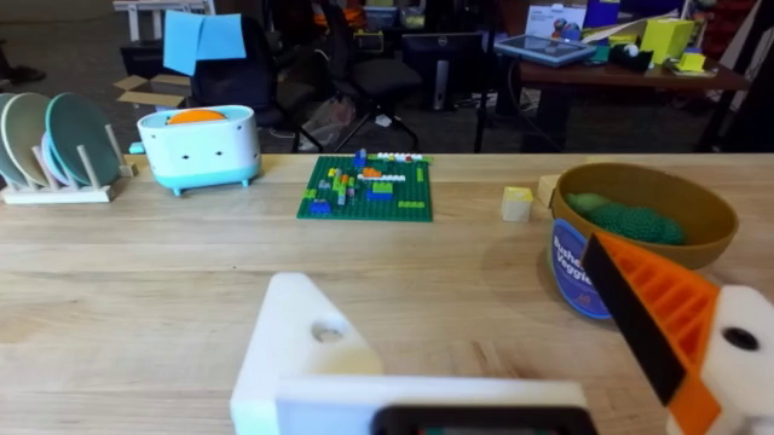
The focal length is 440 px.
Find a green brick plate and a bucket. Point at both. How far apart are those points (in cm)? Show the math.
Green brick plate: at (367, 187), depth ≈ 57.3 cm
Bucket: at (715, 218), depth ≈ 37.3 cm
Difference in the image plane ≈ 30.6 cm
Depth difference = 57.3 - 37.3 = 20.0 cm
Straight-line distance = sqrt(difference in the image plane^2 + depth difference^2) = sqrt(30.6^2 + 20.0^2) = 36.6 cm
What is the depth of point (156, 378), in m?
0.337
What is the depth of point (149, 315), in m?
0.390
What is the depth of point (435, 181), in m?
0.597
